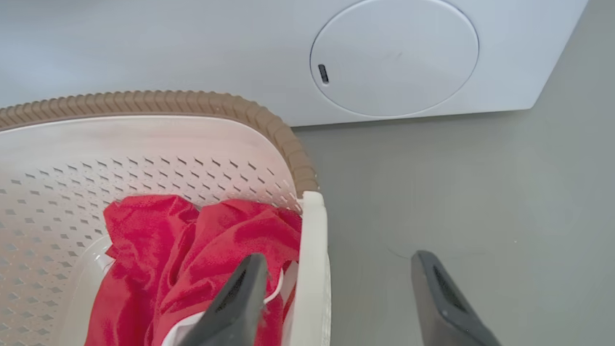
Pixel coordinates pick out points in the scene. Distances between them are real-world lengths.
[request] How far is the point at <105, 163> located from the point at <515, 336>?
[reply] roughly 0.338 m
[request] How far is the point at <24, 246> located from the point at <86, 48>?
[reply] roughly 0.163 m
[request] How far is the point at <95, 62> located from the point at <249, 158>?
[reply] roughly 0.188 m
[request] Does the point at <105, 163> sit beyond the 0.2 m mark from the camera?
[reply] yes
